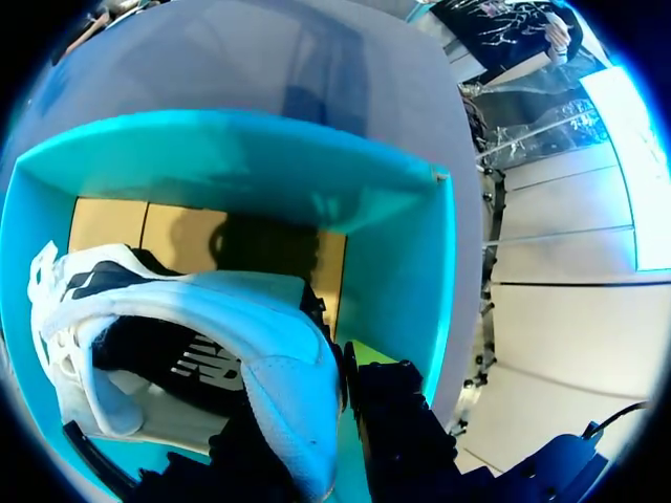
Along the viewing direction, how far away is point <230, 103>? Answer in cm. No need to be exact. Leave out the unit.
20

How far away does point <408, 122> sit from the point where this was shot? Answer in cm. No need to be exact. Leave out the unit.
27

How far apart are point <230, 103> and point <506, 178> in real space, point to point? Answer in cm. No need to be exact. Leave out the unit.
207

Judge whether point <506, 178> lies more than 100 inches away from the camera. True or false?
false

